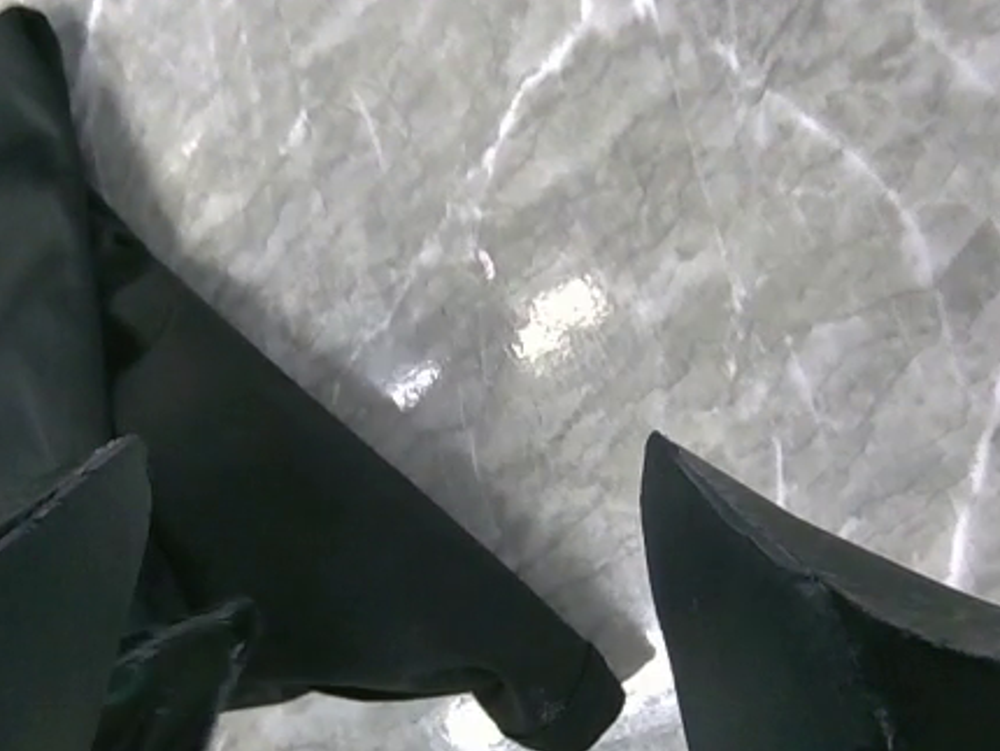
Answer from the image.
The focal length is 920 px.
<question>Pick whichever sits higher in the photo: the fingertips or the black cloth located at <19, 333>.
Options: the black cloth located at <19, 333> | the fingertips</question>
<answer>the black cloth located at <19, 333></answer>
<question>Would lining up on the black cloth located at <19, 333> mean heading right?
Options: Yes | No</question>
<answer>No</answer>
